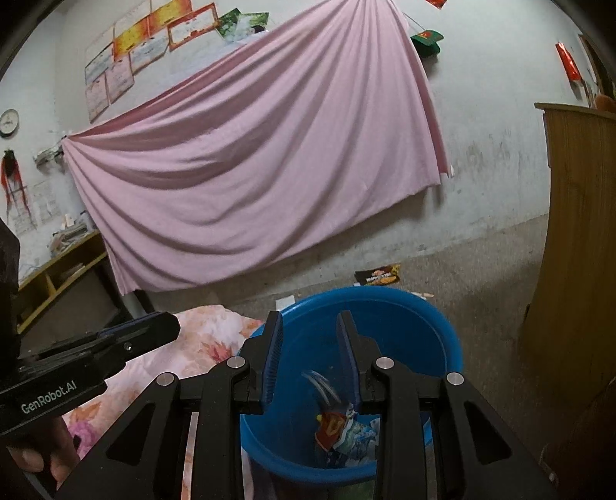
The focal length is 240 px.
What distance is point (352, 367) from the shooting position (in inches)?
3.03

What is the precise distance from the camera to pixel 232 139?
33.62 inches

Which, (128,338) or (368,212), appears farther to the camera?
(368,212)

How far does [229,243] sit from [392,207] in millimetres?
756

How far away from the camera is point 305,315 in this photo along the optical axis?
13.46 inches

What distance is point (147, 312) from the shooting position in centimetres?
123.7

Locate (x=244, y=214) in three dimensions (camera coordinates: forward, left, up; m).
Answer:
(0.981, 0.261, 0.180)

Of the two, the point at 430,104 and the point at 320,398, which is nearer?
the point at 320,398

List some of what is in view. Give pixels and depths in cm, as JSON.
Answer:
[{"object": "blurred clip", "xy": [323, 384], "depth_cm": 38.4}]

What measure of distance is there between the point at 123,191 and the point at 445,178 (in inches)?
62.48

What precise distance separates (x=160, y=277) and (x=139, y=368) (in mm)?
949

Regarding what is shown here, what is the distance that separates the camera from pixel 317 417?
0.38 meters

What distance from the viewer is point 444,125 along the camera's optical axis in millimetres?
849

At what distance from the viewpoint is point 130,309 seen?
4.262 ft

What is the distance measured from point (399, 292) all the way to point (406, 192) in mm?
765

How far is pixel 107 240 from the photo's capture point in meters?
0.94

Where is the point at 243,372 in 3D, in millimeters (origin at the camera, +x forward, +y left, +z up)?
(72, 21, -40)

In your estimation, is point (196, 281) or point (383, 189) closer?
point (383, 189)
